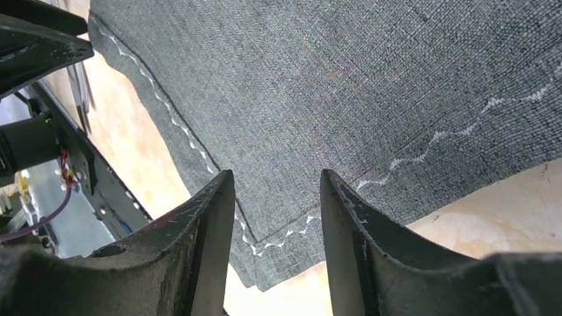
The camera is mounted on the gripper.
Moving straight along its axis, the tool tip reaches the level of the cloth at (413, 52) after 0.028 m.
The sideways correction needed to align the end effector with the cloth at (413, 52) is 0.050 m to the right.
